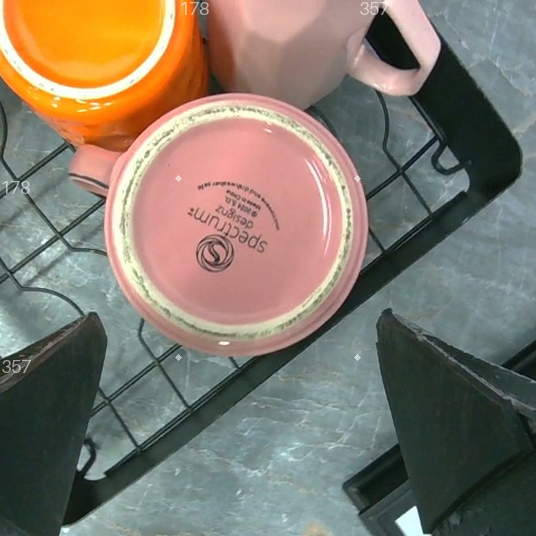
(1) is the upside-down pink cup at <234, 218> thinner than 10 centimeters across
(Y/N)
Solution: Y
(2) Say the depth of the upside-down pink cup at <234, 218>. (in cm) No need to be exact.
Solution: 16
